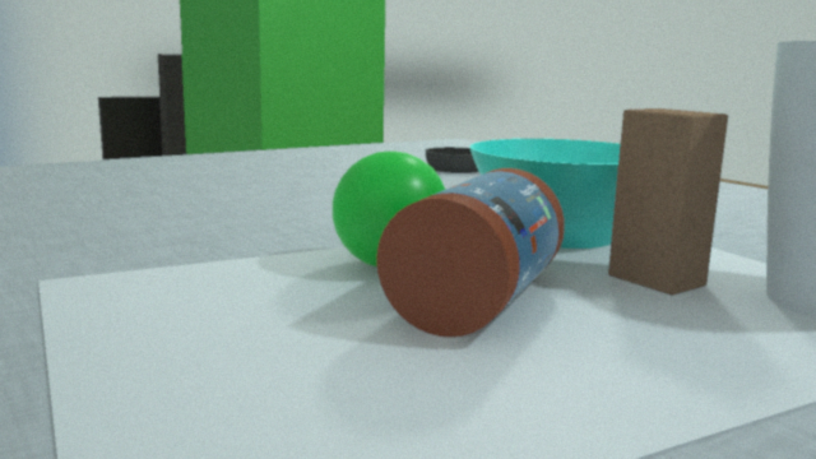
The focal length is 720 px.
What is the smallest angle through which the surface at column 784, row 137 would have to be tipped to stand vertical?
~5°.
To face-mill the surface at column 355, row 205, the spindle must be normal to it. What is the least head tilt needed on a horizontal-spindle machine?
~13°.
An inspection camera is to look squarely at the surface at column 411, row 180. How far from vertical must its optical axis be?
~50°.
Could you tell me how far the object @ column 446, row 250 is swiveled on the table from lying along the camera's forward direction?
~25°.
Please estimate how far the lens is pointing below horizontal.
~14°.
